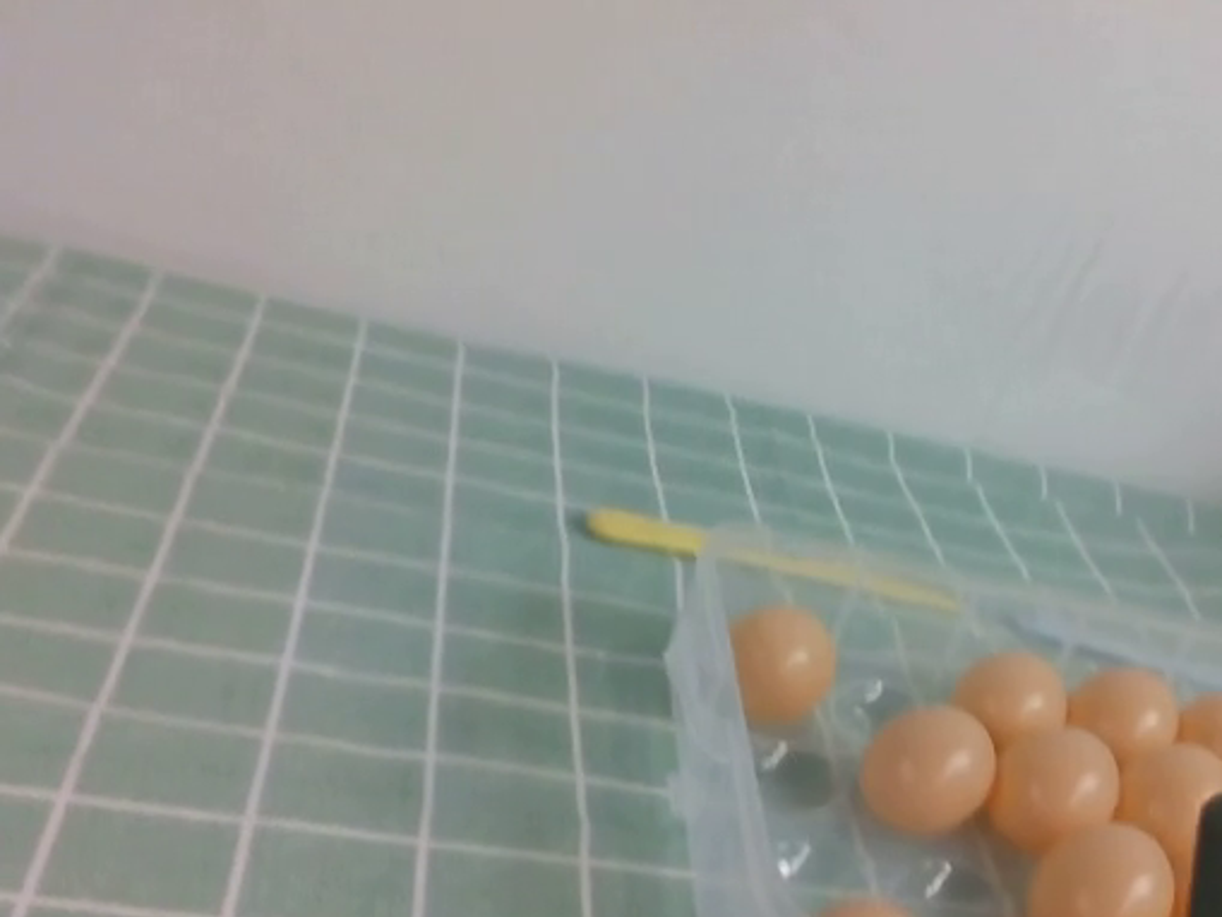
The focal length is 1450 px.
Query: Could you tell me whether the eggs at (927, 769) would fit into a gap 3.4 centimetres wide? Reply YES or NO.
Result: NO
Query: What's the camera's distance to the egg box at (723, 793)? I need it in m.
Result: 0.409 metres
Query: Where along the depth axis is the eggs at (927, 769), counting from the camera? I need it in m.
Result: 0.487 metres
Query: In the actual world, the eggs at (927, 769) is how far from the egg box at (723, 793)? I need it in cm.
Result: 10.2 centimetres
